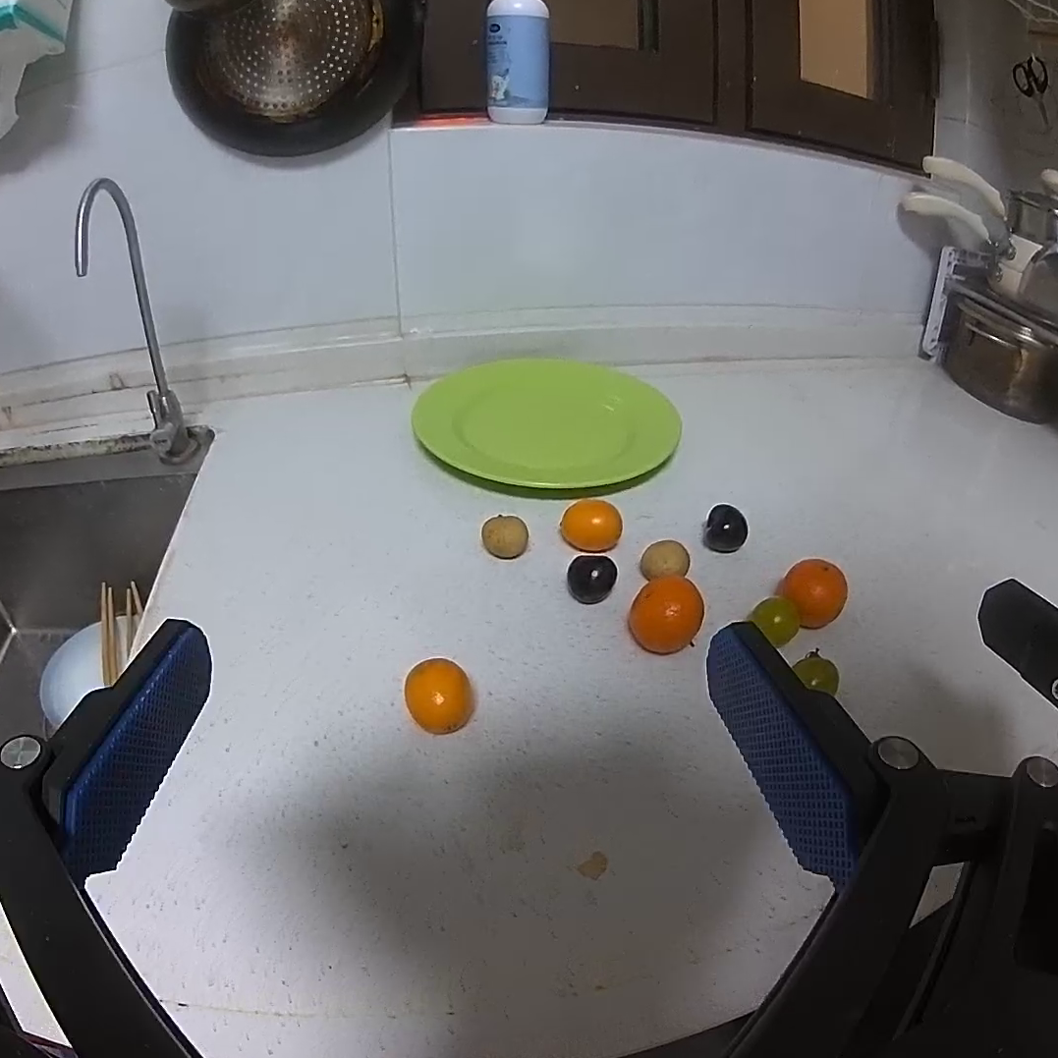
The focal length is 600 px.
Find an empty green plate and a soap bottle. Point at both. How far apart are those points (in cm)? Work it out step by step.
Empty green plate: at (545, 423), depth ≈ 49.7 cm
Soap bottle: at (518, 45), depth ≈ 45.7 cm
Gap in the image plane ≈ 34.7 cm
Depth gap = 49.7 − 45.7 = 4.0 cm
Total distance = √(gap in the image plane² + depth gap²) = √(34.7² + 4.0²) = 34.9 cm
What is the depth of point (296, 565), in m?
0.360
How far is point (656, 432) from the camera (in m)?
0.459
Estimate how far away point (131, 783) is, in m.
0.071
